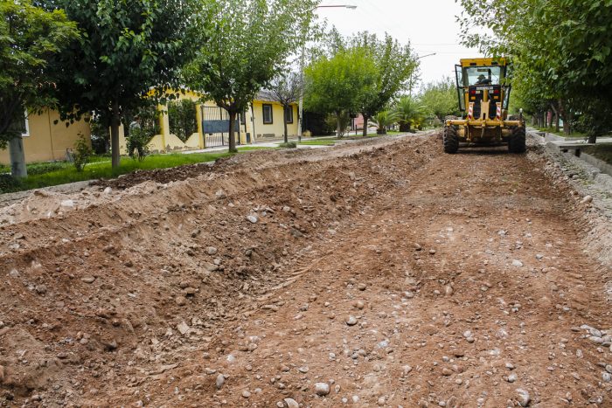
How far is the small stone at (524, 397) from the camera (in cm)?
283.8
